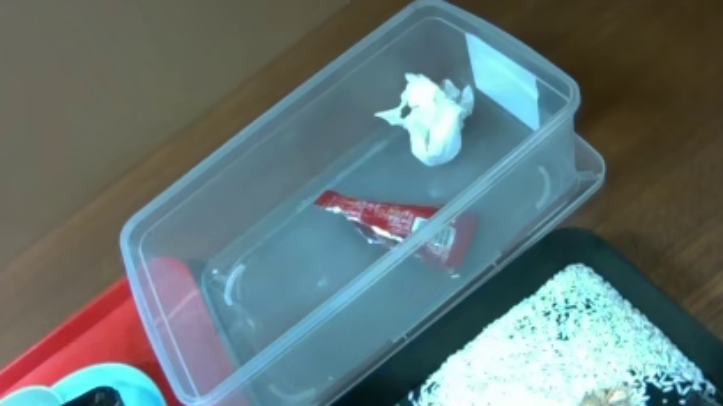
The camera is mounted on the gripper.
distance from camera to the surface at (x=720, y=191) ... 38 centimeters.
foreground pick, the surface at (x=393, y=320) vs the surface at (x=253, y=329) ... The surface at (x=393, y=320).
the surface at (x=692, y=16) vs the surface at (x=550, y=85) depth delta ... 10 centimeters.
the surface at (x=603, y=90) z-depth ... 47 centimeters.
